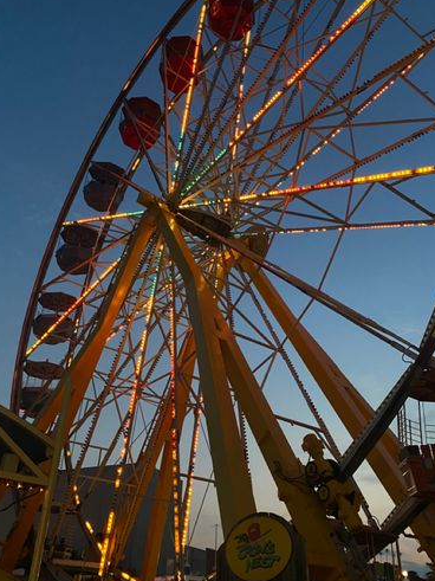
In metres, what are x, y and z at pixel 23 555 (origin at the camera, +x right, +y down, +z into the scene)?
(-4.00, 5.44, 12.78)

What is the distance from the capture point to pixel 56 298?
17.6m

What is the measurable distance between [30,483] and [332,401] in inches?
234

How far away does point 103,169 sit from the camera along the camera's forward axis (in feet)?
49.7

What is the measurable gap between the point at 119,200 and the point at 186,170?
13.3ft

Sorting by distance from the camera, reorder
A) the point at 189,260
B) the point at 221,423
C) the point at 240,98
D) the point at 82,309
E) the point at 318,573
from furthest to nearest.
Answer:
the point at 82,309, the point at 240,98, the point at 189,260, the point at 221,423, the point at 318,573

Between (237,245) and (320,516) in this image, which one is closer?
(320,516)

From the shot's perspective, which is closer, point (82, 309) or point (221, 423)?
point (221, 423)

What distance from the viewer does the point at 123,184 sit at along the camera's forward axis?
608 inches

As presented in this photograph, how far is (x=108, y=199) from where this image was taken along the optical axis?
15327 millimetres

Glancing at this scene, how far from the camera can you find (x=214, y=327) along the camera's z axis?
9.34m

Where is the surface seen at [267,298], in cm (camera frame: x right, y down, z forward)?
(105, 17, 1286)

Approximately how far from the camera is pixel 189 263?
10219 mm

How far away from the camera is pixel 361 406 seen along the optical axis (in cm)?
1110

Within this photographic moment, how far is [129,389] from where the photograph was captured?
14.5 m

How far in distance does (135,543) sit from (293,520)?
21.5m

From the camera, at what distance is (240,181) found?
42.0 feet

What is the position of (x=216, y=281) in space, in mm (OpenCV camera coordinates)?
(-15, -221, 13912)

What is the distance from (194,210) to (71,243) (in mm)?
5181

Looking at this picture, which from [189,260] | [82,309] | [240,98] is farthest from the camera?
[82,309]

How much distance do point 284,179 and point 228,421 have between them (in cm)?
582

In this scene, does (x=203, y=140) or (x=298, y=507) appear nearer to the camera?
(x=298, y=507)

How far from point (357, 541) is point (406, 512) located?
1.09m
